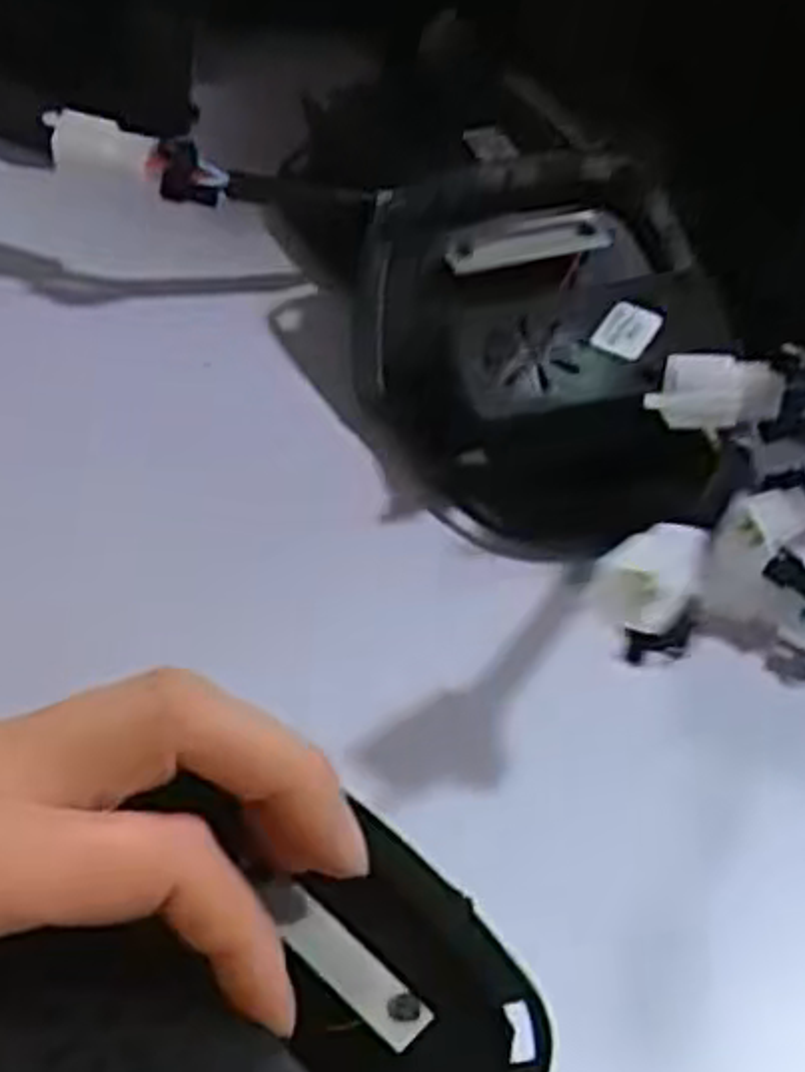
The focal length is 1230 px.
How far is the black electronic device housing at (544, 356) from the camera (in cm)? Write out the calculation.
Edge pixels: (544, 152), (544, 561)
Physical span ≈ 12.8 cm
Span in pixels = 561 - 152 = 409 px
Distance from the camera = focal length × physical span / span in pixels = 1230 × 12.8 / 409 = 38.5 cm
